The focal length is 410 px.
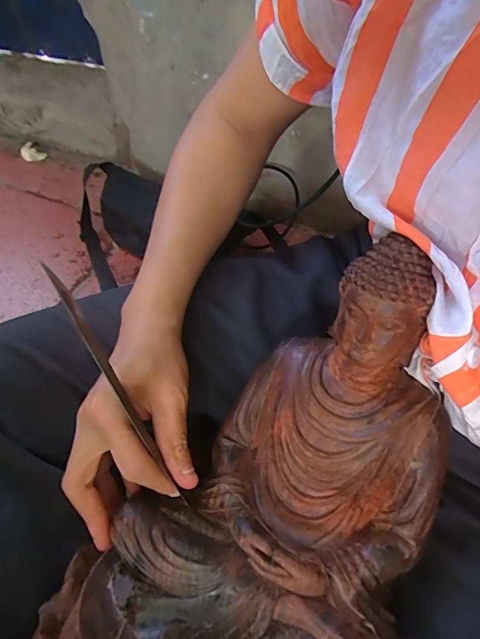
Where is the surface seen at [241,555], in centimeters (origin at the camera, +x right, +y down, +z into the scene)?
(0.1, 14.3, 24.7)

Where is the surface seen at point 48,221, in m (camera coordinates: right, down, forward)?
(-0.338, -0.173, 0.721)

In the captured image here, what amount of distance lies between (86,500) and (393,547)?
191 mm

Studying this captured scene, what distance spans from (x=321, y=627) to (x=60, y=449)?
211 millimetres

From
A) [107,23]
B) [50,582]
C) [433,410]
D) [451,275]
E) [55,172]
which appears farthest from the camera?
[55,172]

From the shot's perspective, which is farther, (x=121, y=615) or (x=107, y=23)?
(x=107, y=23)

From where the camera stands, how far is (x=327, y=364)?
259mm

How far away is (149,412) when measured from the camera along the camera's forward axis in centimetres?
26.6

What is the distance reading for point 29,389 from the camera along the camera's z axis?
12.00 inches

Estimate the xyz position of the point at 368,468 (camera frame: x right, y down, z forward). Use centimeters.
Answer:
(7.4, 8.6, 23.6)

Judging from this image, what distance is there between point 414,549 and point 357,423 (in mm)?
86

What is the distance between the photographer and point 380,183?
0.776 ft

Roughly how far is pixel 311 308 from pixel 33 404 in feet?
0.737

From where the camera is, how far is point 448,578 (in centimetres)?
25.5

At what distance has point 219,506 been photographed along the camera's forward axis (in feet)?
0.870

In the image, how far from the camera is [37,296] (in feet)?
2.079

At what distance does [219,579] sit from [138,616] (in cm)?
5.1

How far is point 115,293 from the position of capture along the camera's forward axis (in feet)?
1.205

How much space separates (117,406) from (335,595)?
0.543ft

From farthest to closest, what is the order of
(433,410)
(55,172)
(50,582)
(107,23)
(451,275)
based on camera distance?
1. (55,172)
2. (107,23)
3. (50,582)
4. (433,410)
5. (451,275)

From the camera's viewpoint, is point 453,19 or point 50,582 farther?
point 50,582

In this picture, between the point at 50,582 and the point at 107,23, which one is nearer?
the point at 50,582

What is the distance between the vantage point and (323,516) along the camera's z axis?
10.07 inches
